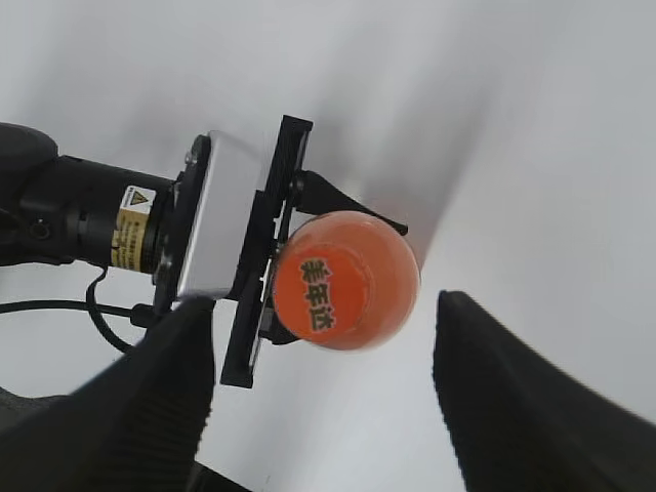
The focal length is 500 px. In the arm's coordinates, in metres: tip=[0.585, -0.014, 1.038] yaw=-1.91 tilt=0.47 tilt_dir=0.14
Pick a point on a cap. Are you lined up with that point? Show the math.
Cap: pixel (320, 288)
Where the gripper would land: (345, 310)
Error right in the image ≈ -0.008 m
Error up in the image ≈ 0.007 m
Image right, in the arm's axes = (cos(yaw), sin(yaw)) = (cos(-1.91), sin(-1.91)) = (-0.333, -0.943)
Image up, in the arm's axes = (-sin(yaw), cos(yaw)) = (0.943, -0.333)
Move = error right × image right + error up × image up = -0.008 × (-0.333, -0.943) + 0.007 × (0.943, -0.333) = (0.009, 0.005) m
Goal = tip + move = (0.585, -0.014) + (0.009, 0.005) = (0.594, -0.009) m
Length of the move = √(0.009² + 0.005²) = 0.010 m
Lined up (within 0.02 m)? 0.010 < 0.02, so yes
